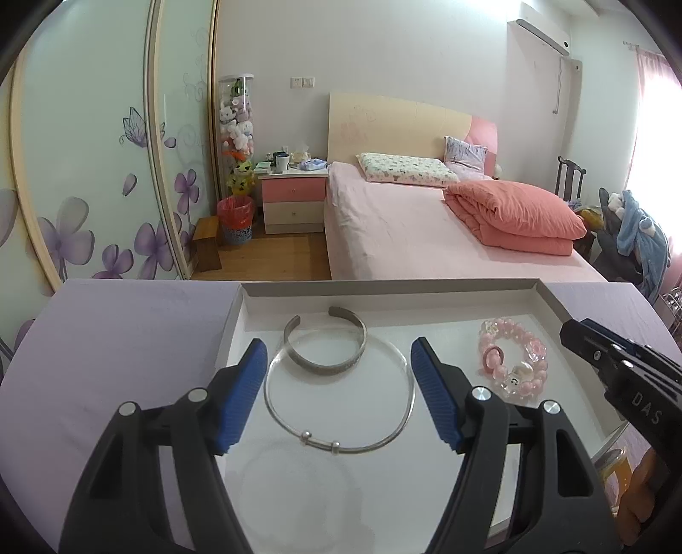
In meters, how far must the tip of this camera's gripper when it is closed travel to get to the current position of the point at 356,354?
0.07

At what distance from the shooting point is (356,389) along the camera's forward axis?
0.579ft

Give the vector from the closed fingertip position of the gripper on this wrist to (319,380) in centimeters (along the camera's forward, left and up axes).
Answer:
(5.0, 1.5, -4.0)

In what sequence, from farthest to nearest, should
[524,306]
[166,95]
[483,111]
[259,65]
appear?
[483,111] → [259,65] → [166,95] → [524,306]

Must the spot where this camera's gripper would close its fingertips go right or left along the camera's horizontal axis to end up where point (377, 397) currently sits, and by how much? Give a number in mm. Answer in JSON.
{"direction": "right", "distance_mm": 26}

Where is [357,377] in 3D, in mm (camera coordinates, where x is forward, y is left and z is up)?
(184, -13, -74)

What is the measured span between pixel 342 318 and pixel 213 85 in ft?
6.85

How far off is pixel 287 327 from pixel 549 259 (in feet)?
4.47

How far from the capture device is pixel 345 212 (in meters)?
1.22

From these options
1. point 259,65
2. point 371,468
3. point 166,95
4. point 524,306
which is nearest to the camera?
point 371,468

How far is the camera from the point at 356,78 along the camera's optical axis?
60.86 inches

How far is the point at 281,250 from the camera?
1702mm

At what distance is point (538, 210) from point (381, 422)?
4.089 ft

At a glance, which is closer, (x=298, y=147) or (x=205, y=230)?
(x=205, y=230)

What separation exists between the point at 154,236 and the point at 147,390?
4.023 ft

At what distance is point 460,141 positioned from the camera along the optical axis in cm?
173.0

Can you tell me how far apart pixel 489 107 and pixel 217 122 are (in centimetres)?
227.4

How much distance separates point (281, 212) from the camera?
5.806 feet

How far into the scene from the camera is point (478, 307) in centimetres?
24.4

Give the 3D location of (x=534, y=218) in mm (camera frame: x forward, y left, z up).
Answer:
(917, -876, 268)

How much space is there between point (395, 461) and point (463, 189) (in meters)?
1.36

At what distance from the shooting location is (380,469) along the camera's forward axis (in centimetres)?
12.8

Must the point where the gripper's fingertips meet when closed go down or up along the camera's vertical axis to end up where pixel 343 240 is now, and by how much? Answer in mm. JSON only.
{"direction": "up", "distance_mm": 190}

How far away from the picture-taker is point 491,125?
1.74m

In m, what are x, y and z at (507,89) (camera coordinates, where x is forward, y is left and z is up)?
(1.560, -1.538, 1.735)

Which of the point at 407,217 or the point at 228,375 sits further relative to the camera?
the point at 407,217

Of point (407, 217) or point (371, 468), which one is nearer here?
point (371, 468)
